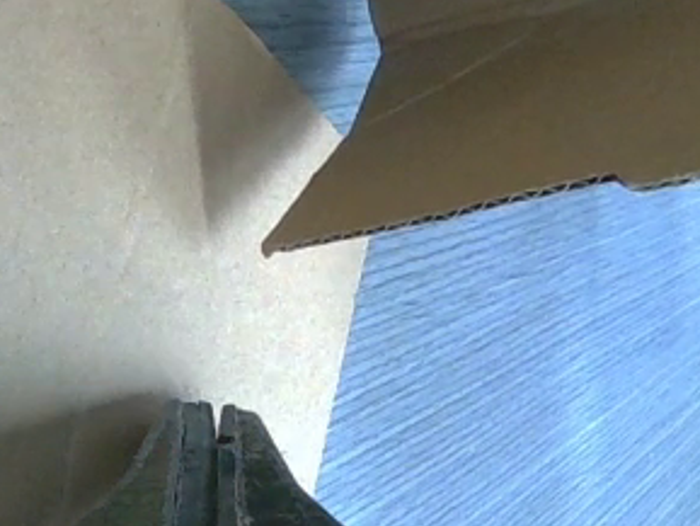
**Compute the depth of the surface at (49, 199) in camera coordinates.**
13.2 centimeters

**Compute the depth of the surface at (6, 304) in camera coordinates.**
12.6 centimeters

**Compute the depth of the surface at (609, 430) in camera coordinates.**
30.0 centimeters

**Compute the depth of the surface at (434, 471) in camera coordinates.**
21.8 centimeters

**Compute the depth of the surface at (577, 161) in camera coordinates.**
12.8 centimeters

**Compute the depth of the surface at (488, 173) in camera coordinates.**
13.6 centimeters

